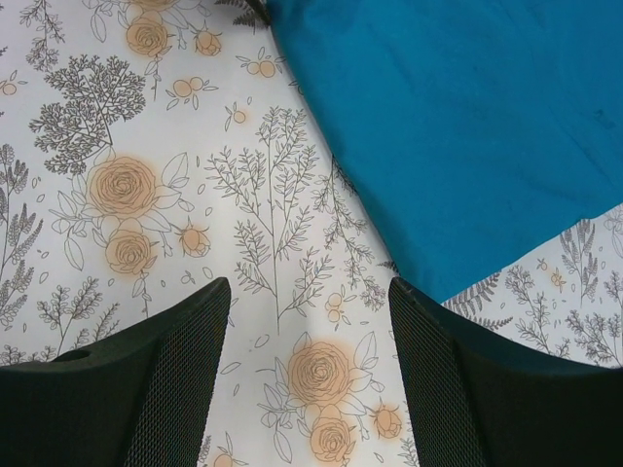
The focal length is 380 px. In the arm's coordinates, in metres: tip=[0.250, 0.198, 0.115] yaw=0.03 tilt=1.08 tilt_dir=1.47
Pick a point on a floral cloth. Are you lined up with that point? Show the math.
Floral cloth: at (167, 165)
Where the gripper would land if lowered vertically: (273, 297)
Error right in the picture ≈ -0.070 m
Error up in the picture ≈ 0.083 m
Picture right, in the arm's axes = (cos(yaw), sin(yaw)) = (cos(0.03), sin(0.03)) = (1.000, 0.030)
Picture up, in the arm's axes = (-sin(yaw), cos(yaw)) = (-0.030, 1.000)
Move = error right × picture right + error up × picture up = -0.070 × (1.000, 0.030) + 0.083 × (-0.030, 1.000) = (-0.072, 0.081) m
New position = tip + move = (0.250, 0.198) + (-0.072, 0.081) = (0.178, 0.279) m
Distance to move = √((-0.072)² + 0.081²) = 0.108 m
Lined up (within 0.02 m)? 0.108 ≥ 0.02, so no
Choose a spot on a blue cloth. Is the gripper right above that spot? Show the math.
Blue cloth: at (468, 116)
Where the gripper would land if lowered vertically: (273, 297)
Error right in the picture ≈ 0.139 m
Error up in the picture ≈ 0.132 m
Picture right, in the arm's axes = (cos(yaw), sin(yaw)) = (cos(0.03), sin(0.03)) = (1.000, 0.030)
Picture up, in the arm's axes = (-sin(yaw), cos(yaw)) = (-0.030, 1.000)
Move = error right × picture right + error up × picture up = 0.139 × (1.000, 0.030) + 0.132 × (-0.030, 1.000) = (0.135, 0.136) m
New position = tip + move = (0.250, 0.198) + (0.135, 0.136) = (0.385, 0.334) m
Distance to move = √(0.135² + 0.136²) = 0.192 m
Lined up (within 0.02 m)? 0.192 ≥ 0.02, so no
